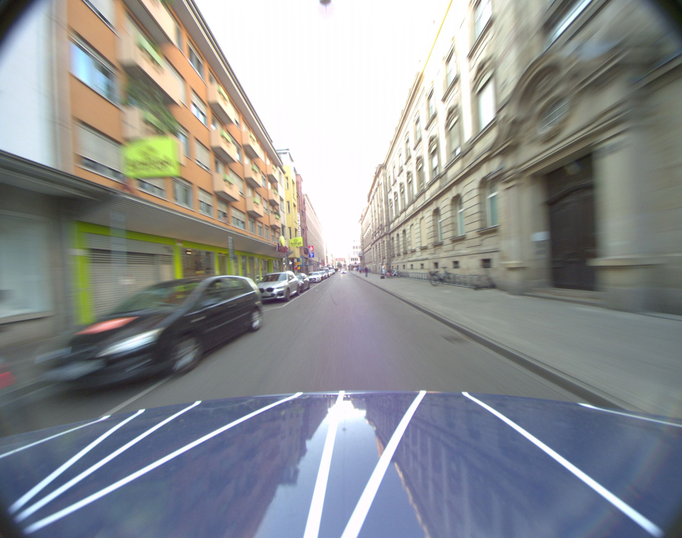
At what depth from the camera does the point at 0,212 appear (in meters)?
5.59

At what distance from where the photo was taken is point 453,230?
53.9ft

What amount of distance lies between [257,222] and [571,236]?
69.9 feet

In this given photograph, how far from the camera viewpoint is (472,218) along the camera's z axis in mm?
13772

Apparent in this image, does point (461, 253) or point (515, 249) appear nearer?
point (515, 249)

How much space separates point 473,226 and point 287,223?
26135 mm

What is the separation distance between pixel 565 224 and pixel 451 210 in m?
8.99

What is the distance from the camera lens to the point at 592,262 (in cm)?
699

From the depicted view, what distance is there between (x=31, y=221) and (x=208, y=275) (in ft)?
39.7

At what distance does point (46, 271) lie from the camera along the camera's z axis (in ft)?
21.0

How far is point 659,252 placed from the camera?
17.2 feet

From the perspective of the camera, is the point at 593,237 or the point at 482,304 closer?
the point at 593,237

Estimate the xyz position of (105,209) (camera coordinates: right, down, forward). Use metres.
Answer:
(-6.87, -1.80, 6.95)

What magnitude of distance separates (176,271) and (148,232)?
2.59m

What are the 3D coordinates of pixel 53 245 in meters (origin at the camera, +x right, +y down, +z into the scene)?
(-7.86, -0.70, 6.50)

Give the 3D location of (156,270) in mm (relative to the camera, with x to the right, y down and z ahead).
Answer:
(-7932, -34, 10234)

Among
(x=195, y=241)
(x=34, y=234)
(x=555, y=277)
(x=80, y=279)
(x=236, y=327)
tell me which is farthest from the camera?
(x=195, y=241)

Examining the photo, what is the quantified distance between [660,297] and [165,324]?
978 centimetres

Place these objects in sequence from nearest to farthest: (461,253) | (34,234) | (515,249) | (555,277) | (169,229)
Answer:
(34,234)
(555,277)
(515,249)
(169,229)
(461,253)

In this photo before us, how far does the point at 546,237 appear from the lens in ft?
27.6

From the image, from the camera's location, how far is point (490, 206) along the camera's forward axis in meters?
12.9

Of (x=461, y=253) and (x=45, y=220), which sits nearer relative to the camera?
(x=45, y=220)

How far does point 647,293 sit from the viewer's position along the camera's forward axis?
5330mm
